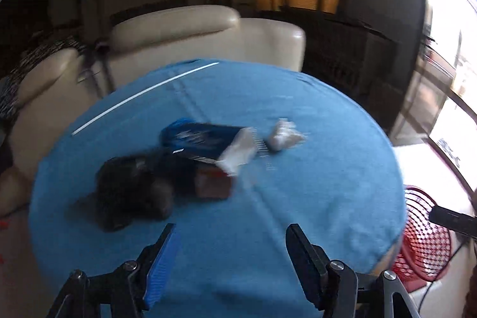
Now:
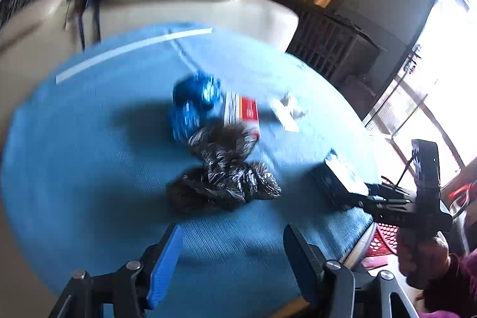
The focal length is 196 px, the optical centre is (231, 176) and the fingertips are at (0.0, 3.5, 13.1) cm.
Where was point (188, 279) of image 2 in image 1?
[180, 311]
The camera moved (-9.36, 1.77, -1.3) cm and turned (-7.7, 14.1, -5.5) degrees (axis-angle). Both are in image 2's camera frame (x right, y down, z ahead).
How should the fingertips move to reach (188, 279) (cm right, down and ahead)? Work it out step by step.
In image 1: (180, 311)
Lens distortion: too large to triangulate
Depth: about 17.9 cm
Right of the camera: about -4.4 cm
Down from the camera: about 10.6 cm
From the fingertips = (right, down, depth) - fingertips = (-4.4, 10.6, 17.9) - (0.0, 3.5, 13.1) = (-4.4, 7.1, 4.8) cm
If I closed now, would that point be between the fingertips? no
